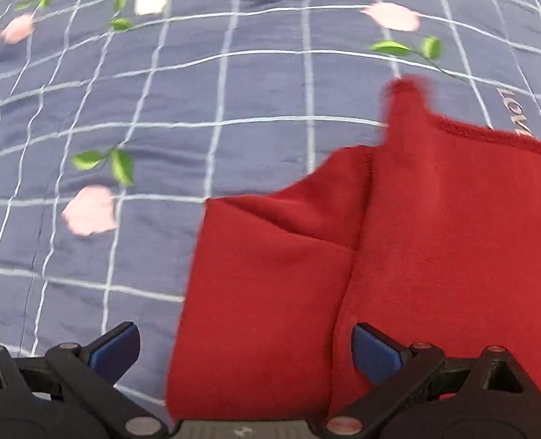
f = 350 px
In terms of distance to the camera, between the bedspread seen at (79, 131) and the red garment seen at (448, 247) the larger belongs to the bedspread.
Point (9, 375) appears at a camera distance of 61 mm.
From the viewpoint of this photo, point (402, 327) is 152 mm away.
